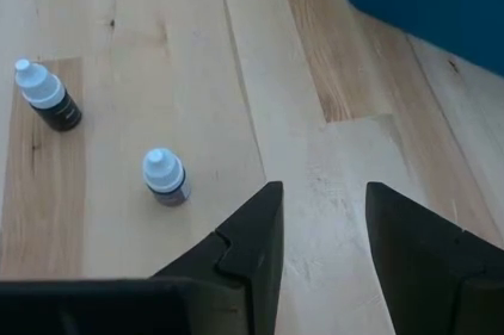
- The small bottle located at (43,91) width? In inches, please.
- 0.7in
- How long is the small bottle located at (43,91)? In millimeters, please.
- 45mm
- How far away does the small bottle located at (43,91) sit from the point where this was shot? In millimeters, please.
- 185mm
